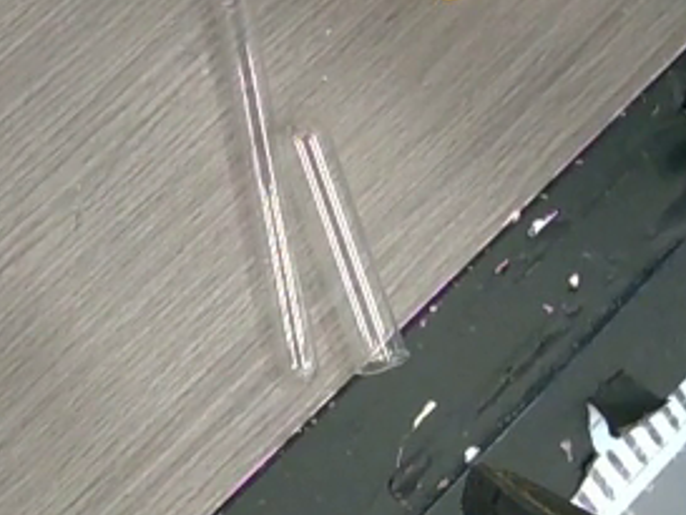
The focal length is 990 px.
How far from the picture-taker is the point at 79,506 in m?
0.35

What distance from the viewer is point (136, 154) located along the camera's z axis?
36.3cm

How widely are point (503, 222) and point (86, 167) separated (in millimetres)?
173

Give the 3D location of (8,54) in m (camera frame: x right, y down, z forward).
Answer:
(-0.119, -0.073, 0.347)

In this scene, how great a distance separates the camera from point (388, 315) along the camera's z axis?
0.40m

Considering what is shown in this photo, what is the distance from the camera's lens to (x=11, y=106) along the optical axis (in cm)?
34.6

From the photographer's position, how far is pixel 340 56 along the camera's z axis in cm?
39.8

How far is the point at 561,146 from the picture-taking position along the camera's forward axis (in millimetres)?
436

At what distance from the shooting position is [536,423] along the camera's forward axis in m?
0.42

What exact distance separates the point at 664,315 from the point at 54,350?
263 millimetres

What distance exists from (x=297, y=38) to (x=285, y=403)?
0.460 ft

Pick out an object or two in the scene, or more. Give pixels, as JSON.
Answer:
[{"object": "black rail", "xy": [448, 483]}]

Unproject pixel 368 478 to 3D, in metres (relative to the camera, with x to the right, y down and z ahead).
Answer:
(0.010, 0.088, 0.392)

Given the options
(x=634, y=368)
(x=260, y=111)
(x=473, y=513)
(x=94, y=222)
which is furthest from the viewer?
(x=634, y=368)

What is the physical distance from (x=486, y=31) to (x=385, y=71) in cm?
4.9

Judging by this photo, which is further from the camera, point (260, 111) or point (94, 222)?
point (260, 111)

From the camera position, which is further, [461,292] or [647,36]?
[647,36]

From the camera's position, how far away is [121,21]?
364mm
